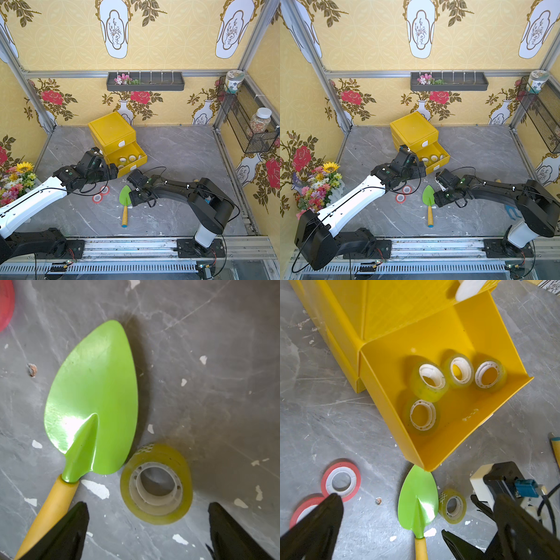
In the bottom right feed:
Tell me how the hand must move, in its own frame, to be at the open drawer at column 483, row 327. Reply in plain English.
You'd move 9.9 centimetres to the right, 8.5 centimetres up and 19.9 centimetres forward.

